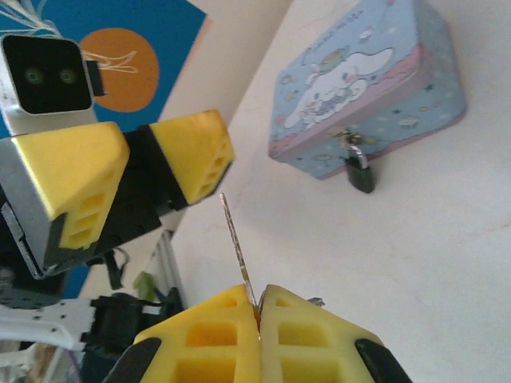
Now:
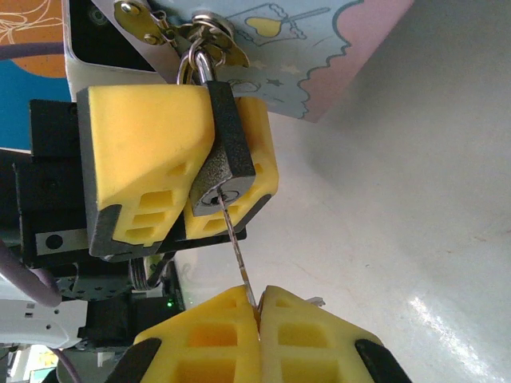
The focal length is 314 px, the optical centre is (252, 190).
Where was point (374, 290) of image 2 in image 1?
[410, 271]
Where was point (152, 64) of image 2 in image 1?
moved
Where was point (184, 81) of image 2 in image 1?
moved
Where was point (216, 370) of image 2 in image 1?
on the gripper
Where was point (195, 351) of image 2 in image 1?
on the gripper
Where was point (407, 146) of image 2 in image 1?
[434, 191]
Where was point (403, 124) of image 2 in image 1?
[432, 181]
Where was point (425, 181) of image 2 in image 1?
[445, 209]
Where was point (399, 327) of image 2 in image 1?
[428, 289]
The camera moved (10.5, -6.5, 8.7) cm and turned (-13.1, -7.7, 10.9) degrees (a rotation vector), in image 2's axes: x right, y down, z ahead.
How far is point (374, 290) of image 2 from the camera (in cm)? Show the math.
Match in image 1: (410, 271)
Lens distortion: small
With the camera's turn undone = (410, 271) rotated by (13.1, 7.7, -10.9) degrees = (469, 164)
Parallax in y = 164 - 290 = -126 px
Pixels from centre = 164 - 190 = -26 px
Depth = (focal length * move down - pixels from centre * move ahead) / parallax = (314 * (-6.5) - (-26) * 8.7) / (-126) = (-2041 - (-226.2)) / (-126) = -1814.8 / (-126) = 14.4 cm
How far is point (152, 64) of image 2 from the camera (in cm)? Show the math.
Match in image 1: it moved, so can't triangulate
Estimated depth ~ 11.6 cm
